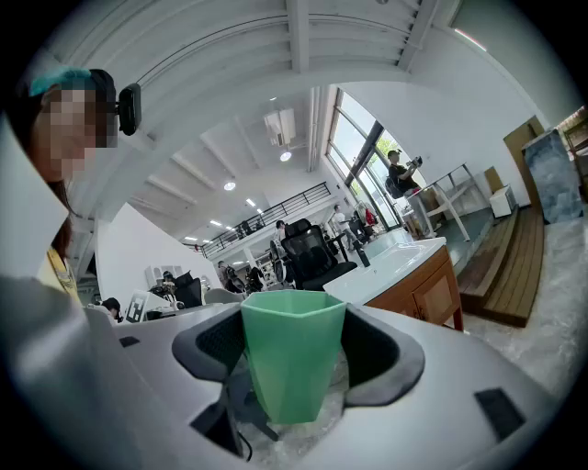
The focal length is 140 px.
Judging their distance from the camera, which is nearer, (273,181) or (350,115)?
(350,115)

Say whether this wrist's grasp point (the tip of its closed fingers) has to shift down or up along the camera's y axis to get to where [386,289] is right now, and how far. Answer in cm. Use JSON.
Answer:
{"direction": "down", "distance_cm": 15.0}

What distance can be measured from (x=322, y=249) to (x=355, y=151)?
4252 millimetres

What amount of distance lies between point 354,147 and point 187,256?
6.475 m

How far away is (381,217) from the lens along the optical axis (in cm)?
445.0

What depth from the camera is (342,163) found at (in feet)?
17.001

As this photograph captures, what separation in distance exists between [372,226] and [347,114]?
3713 millimetres

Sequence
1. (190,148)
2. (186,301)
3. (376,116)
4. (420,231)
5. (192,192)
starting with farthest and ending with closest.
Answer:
(192,192), (190,148), (376,116), (420,231), (186,301)

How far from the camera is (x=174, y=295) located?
1.486 metres

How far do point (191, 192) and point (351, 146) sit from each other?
22.361 ft

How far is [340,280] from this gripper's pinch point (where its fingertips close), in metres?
0.780

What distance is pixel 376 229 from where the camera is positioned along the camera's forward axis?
4400mm

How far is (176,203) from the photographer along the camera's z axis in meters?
5.101

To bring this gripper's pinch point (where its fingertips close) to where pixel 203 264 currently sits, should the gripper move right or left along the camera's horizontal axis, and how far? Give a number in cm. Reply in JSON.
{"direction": "left", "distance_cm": 330.2}

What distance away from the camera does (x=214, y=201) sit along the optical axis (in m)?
6.004

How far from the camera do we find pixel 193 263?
3872 millimetres

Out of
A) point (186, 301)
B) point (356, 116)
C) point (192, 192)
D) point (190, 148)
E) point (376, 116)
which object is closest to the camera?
point (186, 301)

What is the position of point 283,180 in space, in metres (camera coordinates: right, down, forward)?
(-0.582, -2.752, 6.624)

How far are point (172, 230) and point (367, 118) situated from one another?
8655mm

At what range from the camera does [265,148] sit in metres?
5.204

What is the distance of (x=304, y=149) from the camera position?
6.085 metres

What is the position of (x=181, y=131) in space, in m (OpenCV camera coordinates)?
(-1.227, -1.125, 1.037)

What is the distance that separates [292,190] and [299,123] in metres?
3.011

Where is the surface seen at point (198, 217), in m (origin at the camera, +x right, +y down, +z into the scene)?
(-4.563, -0.883, 5.811)

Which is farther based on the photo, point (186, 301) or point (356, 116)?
point (356, 116)

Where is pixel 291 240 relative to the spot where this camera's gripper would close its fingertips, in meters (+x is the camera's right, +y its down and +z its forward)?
(-0.034, 0.010, 1.540)

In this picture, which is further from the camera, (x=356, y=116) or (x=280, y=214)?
(x=280, y=214)
